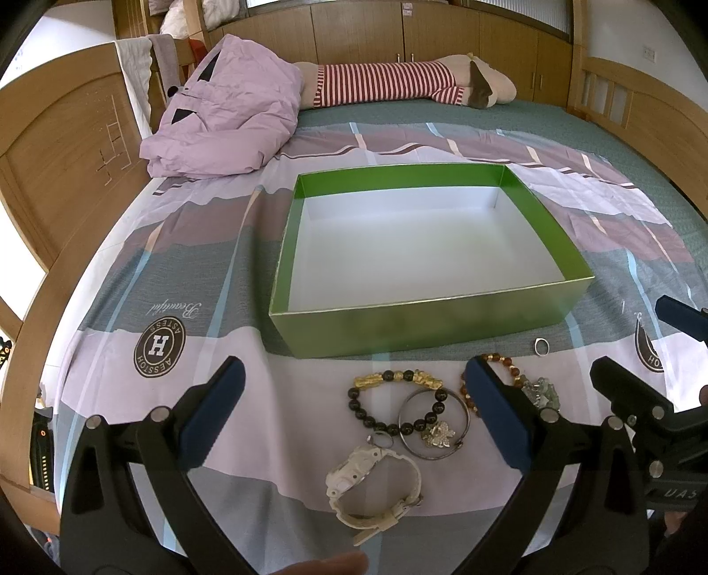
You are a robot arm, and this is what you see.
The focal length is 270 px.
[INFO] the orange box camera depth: Not in the image.
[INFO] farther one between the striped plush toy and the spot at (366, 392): The striped plush toy.
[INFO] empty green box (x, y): (442, 316)
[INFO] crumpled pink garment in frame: Yes.
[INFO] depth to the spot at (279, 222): 36.7 cm.
